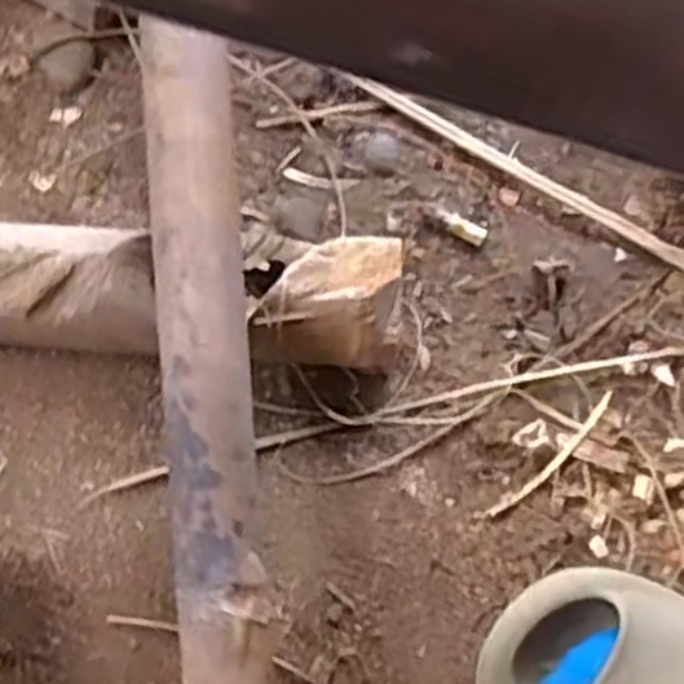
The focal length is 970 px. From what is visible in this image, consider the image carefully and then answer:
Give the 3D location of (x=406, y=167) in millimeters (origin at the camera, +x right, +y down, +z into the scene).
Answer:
(38, -106, 622)

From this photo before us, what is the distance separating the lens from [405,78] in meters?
0.425

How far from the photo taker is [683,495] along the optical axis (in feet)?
1.897

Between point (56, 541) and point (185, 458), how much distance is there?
121 mm

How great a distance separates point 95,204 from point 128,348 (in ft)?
0.328

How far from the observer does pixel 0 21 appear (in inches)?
24.43

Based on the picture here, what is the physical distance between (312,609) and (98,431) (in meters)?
0.161

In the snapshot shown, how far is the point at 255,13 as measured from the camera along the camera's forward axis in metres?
0.417

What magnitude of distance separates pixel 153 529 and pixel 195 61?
10.06 inches

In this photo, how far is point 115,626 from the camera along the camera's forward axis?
521mm

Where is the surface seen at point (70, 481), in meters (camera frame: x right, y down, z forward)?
(-0.157, 0.081, 0.544)

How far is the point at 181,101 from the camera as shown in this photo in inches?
20.34

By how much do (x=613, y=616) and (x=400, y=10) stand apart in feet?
1.070

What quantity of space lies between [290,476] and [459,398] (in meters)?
0.111

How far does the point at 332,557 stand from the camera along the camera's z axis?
1.783 feet

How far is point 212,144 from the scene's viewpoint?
507 millimetres

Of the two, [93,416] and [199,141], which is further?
[93,416]

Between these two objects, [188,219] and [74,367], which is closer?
[188,219]

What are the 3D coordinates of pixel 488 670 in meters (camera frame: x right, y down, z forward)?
(0.077, 0.174, 0.505)

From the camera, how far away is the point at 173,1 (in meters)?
0.424

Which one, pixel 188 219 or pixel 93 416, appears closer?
pixel 188 219
